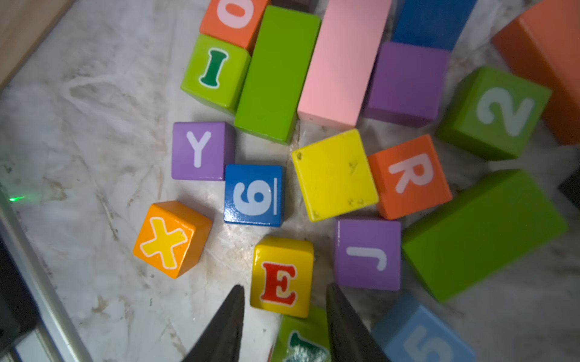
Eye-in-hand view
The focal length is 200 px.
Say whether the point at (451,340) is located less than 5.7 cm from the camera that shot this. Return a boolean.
False

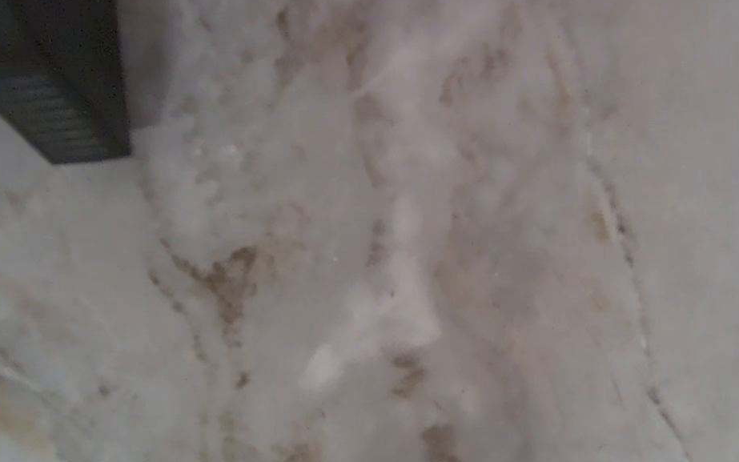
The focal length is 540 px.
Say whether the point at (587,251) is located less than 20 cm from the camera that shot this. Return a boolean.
True

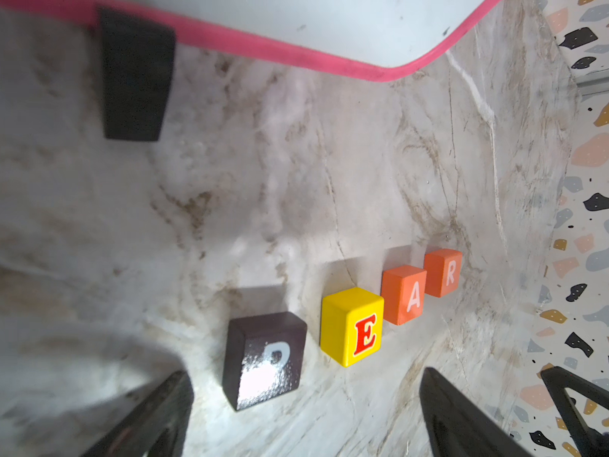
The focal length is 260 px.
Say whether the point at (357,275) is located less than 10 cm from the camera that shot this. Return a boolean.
False

